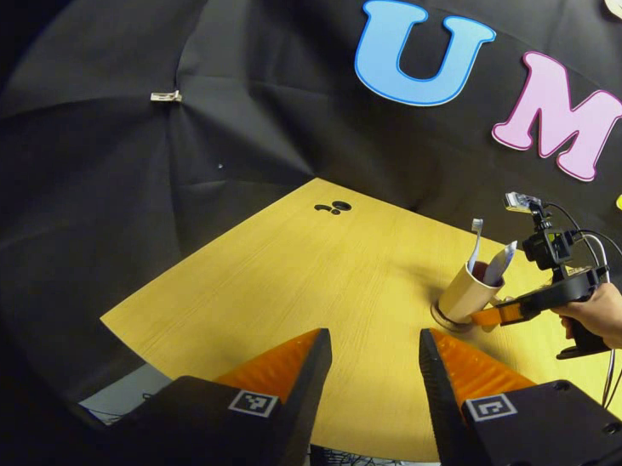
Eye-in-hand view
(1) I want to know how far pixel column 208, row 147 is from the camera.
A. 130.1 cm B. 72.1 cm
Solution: B
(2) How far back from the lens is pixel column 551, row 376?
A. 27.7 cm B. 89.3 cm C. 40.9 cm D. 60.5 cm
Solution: A
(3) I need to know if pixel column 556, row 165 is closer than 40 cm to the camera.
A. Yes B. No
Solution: B
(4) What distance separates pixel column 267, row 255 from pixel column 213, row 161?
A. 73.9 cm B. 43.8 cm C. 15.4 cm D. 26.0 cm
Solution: B
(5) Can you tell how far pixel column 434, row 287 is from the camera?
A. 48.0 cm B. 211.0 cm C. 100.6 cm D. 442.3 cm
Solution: A
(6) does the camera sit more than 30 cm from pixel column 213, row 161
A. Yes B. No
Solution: A
